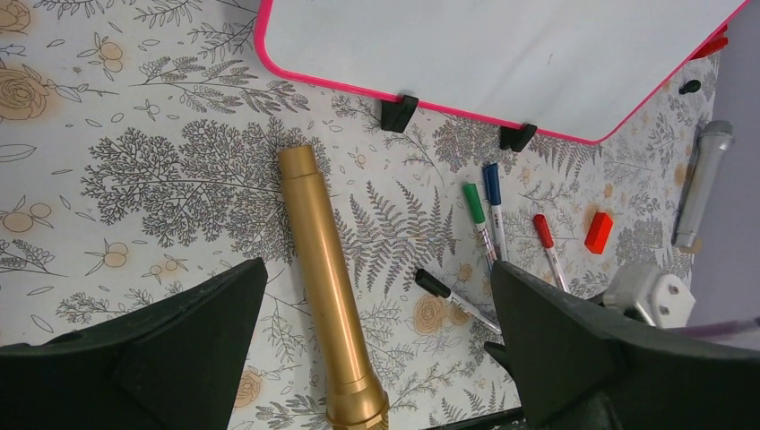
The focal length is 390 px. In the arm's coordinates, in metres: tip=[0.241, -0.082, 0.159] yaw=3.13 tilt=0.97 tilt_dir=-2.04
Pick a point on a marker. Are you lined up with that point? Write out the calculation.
Marker: at (426, 279)
Going straight down, the gripper lands at: (263, 237)
Offset right in the picture: about 0.145 m
Offset up in the picture: about -0.044 m
Picture right, in the arm's axes = (cos(yaw), sin(yaw)) = (cos(3.13), sin(3.13)) = (-1.000, 0.012)
Picture up, in the arm's axes = (-sin(yaw), cos(yaw)) = (-0.012, -1.000)
Move = offset right * picture right + offset up * picture up = 0.145 * (-1.000, 0.012) + (-0.044) * (-0.012, -1.000) = (-0.144, 0.046) m
Goal = tip + move = (0.241, -0.082) + (-0.144, 0.046) = (0.097, -0.036) m
Distance to move = sqrt((-0.144)^2 + 0.046^2) = 0.151 m
Lined up (within 0.02 m)? 0.151 >= 0.02, so no
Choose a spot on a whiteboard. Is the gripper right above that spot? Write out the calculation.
Whiteboard: at (555, 64)
Going straight down, the gripper lands at: (263, 237)
Offset right in the picture: about 0.228 m
Offset up in the picture: about 0.145 m
Picture right, in the arm's axes = (cos(yaw), sin(yaw)) = (cos(3.13), sin(3.13)) = (-1.000, 0.012)
Picture up, in the arm's axes = (-sin(yaw), cos(yaw)) = (-0.012, -1.000)
Move = offset right * picture right + offset up * picture up = 0.228 * (-1.000, 0.012) + 0.145 * (-0.012, -1.000) = (-0.230, -0.142) m
Goal = tip + move = (0.241, -0.082) + (-0.230, -0.142) = (0.011, -0.224) m
Distance to move = sqrt((-0.230)^2 + (-0.142)^2) = 0.270 m
Lined up (within 0.02 m)? 0.270 >= 0.02, so no
